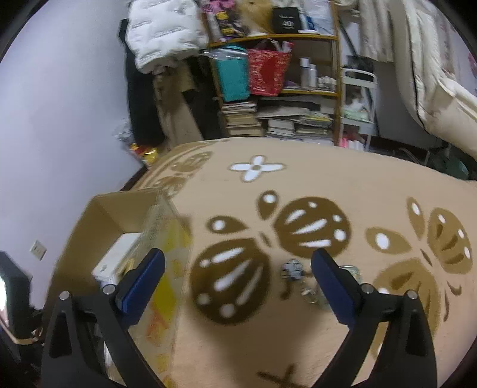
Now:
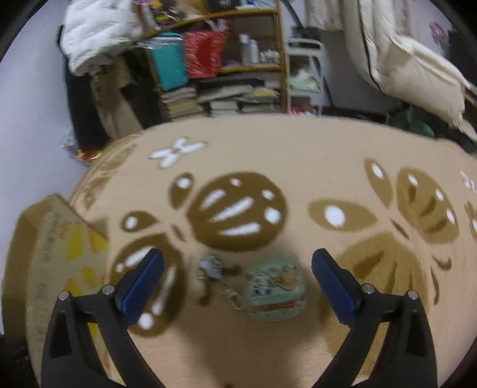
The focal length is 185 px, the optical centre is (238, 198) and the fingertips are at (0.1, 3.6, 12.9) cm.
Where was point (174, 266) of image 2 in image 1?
[261, 266]
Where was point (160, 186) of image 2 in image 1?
[246, 198]
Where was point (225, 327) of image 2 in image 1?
[299, 317]
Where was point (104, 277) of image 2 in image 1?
[185, 270]
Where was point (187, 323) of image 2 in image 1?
[267, 313]
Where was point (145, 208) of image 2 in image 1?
[233, 215]
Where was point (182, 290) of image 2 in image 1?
[266, 286]
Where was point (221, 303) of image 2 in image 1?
[297, 298]
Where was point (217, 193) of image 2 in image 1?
[299, 212]
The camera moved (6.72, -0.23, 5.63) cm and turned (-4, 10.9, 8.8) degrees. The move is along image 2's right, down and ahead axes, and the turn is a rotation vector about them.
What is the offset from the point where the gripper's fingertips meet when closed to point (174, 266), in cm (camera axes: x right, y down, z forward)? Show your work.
Match in image 1: (261, 266)
Lens distortion: too large to triangulate
Depth by eye ≈ 18.1 cm
Right of the camera ≈ -6.9 cm
Down from the camera ≈ 7.4 cm
Offset = (right, down, depth) − fingertips = (-6.9, 7.4, 18.1) − (0.1, 3.6, 12.9) = (-7.0, 3.8, 5.2) cm
Between the fingers? no
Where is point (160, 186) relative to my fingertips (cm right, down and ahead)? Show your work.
Match in image 1: (246, 198)
Lens distortion: too large to triangulate
Depth by eye ≈ 25.5 cm
Right of the camera ≈ -11.6 cm
Down from the camera ≈ -1.6 cm
Offset = (right, down, depth) − fingertips = (-11.6, -1.6, 25.5) − (0.1, 3.6, 12.9) = (-11.7, -5.2, 12.6) cm
Between the fingers? no
